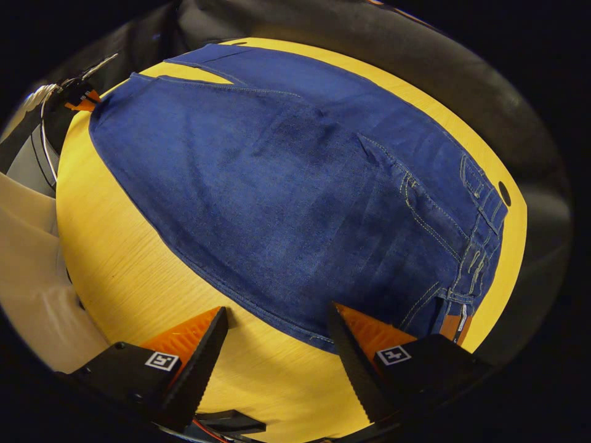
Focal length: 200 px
Straight-line distance, the table at [128, 264] to the jeans at [282, 184]: 17.2cm.
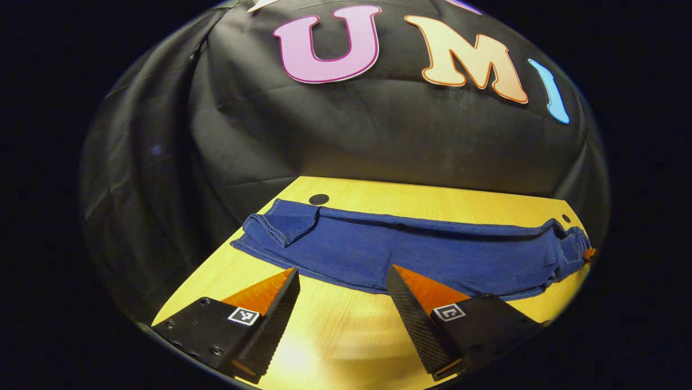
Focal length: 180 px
Straight-line distance, the point at [478, 274] to the jeans at [409, 252]: 13.4cm.
